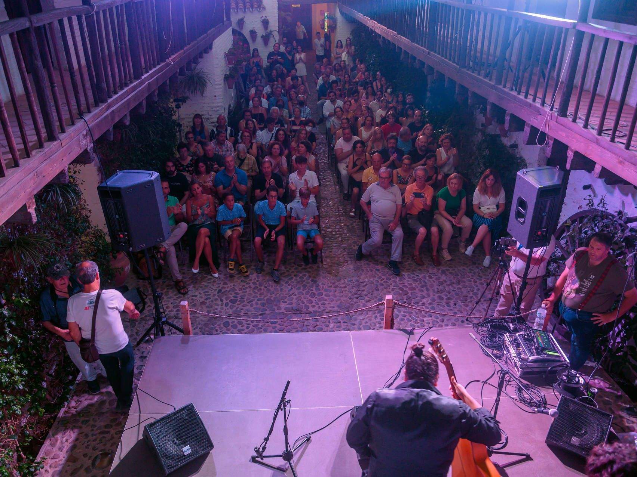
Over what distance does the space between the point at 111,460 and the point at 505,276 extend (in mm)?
4611

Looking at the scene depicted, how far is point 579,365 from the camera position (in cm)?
495

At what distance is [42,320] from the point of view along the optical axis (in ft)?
15.0

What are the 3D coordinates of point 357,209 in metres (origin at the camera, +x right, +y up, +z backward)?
(0.73, 0.54, -8.92)

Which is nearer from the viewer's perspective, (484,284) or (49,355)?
(49,355)

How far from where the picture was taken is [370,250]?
7536 mm

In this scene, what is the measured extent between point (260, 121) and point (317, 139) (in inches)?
112

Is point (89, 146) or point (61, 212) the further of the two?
point (61, 212)

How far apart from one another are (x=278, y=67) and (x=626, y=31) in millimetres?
11275

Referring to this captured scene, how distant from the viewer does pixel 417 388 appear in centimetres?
272

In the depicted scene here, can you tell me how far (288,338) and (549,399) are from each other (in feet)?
8.68

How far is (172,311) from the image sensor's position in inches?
249

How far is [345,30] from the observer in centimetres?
2316

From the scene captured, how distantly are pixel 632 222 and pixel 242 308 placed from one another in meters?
4.64

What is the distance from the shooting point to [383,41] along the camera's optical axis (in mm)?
13835

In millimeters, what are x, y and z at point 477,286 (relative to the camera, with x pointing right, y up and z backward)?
(2266, -687, -6878)

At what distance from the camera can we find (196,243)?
278 inches

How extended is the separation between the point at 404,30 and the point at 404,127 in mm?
2971

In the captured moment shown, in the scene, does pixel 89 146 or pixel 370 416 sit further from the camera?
pixel 89 146

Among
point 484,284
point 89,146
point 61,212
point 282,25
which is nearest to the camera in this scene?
point 89,146

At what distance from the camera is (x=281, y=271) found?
7287mm

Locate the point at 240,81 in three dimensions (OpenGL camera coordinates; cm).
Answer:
(-227, 456, -1409)

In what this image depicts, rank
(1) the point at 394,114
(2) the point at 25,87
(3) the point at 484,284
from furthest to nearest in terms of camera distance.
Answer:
1. (1) the point at 394,114
2. (3) the point at 484,284
3. (2) the point at 25,87
